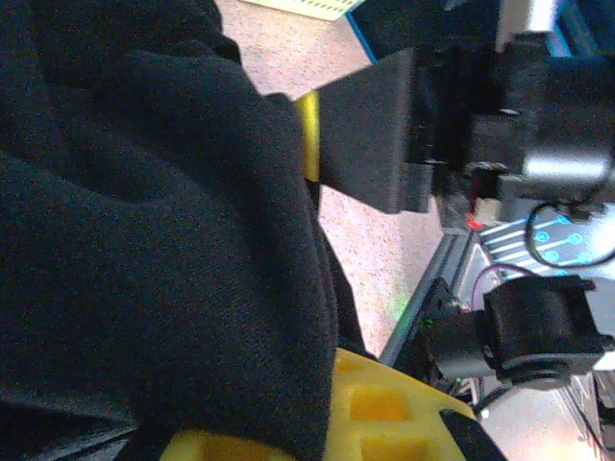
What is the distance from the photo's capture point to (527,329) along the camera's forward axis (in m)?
0.298

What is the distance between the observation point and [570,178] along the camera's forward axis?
136 millimetres

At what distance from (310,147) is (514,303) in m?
0.258

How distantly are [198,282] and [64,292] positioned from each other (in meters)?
0.021

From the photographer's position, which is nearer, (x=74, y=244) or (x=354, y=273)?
(x=74, y=244)

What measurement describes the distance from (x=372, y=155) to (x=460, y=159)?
0.032 meters

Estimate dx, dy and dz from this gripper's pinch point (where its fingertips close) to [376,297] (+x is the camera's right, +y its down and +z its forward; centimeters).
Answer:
(6.6, 3.1, 27.1)

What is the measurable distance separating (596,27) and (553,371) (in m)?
0.435

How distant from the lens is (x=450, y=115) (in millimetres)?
136

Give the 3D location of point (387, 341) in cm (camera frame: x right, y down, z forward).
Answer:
(7.6, 10.6, 35.4)

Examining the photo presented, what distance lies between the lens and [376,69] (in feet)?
0.421

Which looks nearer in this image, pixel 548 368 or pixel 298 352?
pixel 298 352

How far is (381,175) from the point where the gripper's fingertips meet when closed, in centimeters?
7.7

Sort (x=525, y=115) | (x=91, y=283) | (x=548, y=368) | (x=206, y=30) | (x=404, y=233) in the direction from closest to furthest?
(x=91, y=283) → (x=525, y=115) → (x=206, y=30) → (x=548, y=368) → (x=404, y=233)

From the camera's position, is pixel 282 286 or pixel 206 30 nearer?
pixel 282 286

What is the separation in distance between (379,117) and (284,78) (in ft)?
0.911

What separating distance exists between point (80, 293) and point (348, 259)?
11.88 inches

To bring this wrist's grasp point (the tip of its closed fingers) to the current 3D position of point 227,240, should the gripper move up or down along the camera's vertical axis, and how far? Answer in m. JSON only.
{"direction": "up", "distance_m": 0.032}

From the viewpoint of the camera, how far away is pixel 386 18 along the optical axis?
22.44 inches

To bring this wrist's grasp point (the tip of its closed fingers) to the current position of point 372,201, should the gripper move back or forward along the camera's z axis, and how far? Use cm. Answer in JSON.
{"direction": "forward", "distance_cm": 5.2}

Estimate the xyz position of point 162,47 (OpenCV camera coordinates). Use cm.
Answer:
(-7.9, -10.0, 20.4)

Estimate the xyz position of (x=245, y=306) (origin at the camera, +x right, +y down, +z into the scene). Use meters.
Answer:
(-0.011, 0.014, 0.068)

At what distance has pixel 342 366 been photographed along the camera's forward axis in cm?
7.9

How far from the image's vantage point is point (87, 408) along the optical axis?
61mm

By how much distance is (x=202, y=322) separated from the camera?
0.064m

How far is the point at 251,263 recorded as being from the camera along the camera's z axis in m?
0.074

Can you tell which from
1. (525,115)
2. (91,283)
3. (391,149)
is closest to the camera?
(91,283)
